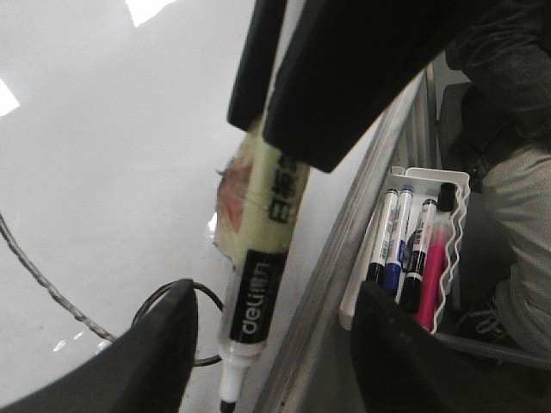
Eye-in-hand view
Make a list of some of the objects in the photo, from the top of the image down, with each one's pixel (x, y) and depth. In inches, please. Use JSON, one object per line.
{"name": "white plastic tray", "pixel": [424, 183], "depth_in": 19.4}
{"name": "pink marker", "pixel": [436, 264], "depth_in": 16.0}

